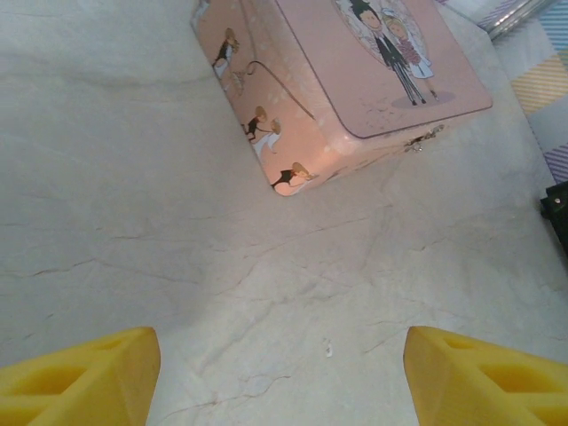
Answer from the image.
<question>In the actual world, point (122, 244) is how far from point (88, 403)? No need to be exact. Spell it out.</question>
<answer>Fifteen centimetres.</answer>
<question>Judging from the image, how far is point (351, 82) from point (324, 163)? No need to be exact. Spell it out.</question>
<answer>Six centimetres.</answer>
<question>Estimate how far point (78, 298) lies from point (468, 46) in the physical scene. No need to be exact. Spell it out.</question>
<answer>Seventy-four centimetres.</answer>
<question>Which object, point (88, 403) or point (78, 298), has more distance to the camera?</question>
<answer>Point (78, 298).</answer>
